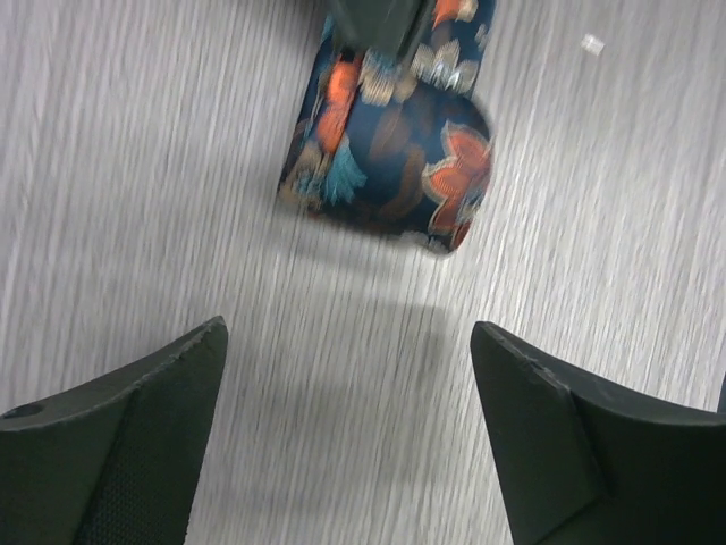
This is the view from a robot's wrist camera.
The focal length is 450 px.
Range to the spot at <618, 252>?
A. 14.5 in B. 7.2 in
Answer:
B
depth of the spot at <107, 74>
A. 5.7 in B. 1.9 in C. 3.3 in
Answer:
A
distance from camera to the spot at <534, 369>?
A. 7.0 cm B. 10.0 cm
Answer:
B
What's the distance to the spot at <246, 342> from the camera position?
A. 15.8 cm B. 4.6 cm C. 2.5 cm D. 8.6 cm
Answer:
A
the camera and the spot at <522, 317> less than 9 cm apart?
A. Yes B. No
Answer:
B
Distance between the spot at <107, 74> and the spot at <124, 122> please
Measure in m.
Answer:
0.016 m.
